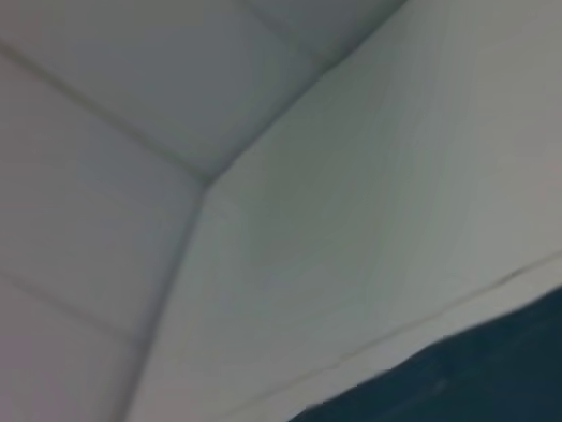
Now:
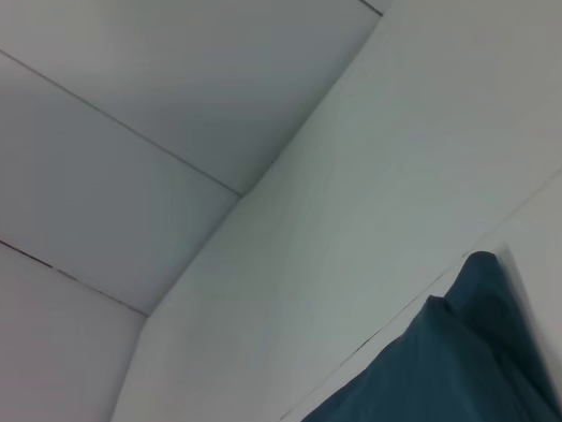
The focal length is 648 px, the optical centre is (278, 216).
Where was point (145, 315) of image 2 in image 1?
[209, 179]
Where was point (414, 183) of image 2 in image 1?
out of view
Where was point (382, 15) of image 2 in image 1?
out of view
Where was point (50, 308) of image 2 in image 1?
[114, 163]
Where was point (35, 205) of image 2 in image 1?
[105, 50]
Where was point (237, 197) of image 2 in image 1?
[324, 68]
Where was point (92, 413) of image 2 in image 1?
[151, 275]
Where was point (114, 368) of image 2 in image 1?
[174, 232]
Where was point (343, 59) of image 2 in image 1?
out of view
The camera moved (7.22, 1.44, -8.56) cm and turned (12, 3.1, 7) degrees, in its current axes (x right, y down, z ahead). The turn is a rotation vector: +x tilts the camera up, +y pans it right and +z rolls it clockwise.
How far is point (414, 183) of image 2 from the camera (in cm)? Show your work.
Same point in image 1: out of view, so can't triangulate
Depth ≈ 58.3 cm
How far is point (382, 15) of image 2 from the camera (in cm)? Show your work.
Same point in image 1: out of view, so can't triangulate
Depth ≈ 97.8 cm
